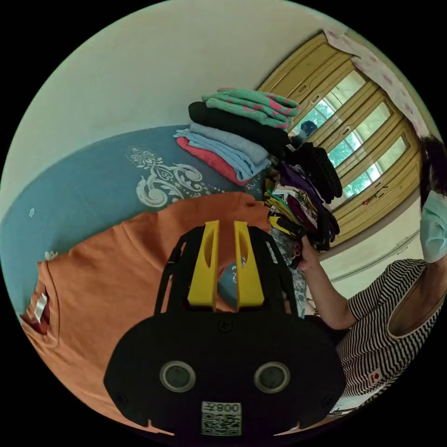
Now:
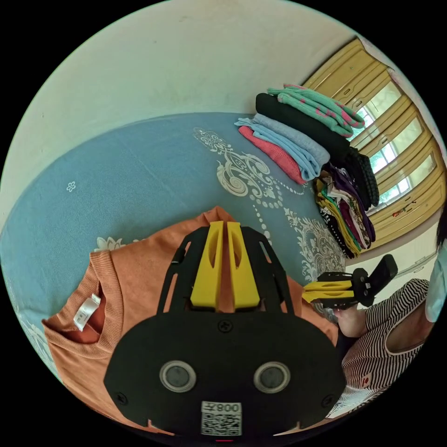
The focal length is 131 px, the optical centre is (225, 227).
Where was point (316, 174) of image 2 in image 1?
[252, 173]
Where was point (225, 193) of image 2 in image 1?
[142, 205]
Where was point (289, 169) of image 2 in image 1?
[225, 173]
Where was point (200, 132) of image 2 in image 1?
[133, 150]
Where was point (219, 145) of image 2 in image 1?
[148, 160]
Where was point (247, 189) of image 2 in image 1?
[166, 199]
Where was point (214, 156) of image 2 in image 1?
[139, 171]
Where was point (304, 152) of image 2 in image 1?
[238, 153]
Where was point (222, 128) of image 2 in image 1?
[156, 143]
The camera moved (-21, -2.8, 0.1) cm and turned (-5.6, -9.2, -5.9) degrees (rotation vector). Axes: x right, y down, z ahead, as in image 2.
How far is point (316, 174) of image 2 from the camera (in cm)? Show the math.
In image 1: (252, 173)
Lens distortion: too large to triangulate
Depth ~ 54.3 cm
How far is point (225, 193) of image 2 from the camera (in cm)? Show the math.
In image 1: (142, 205)
Lens distortion: too large to triangulate
Depth ~ 41.4 cm
